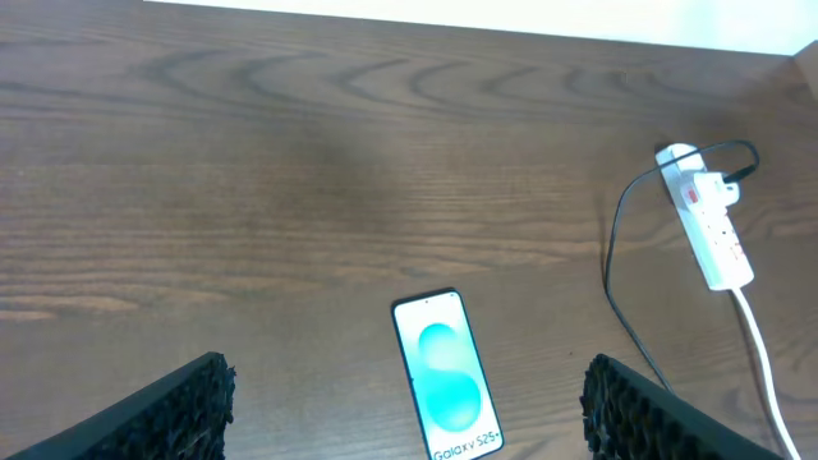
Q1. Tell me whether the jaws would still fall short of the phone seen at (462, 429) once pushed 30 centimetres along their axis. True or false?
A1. False

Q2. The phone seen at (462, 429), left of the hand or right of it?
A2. Right

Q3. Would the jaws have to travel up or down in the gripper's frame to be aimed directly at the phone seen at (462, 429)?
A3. Down

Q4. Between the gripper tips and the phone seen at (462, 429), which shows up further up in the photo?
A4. The gripper tips

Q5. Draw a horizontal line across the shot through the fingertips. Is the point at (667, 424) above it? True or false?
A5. False

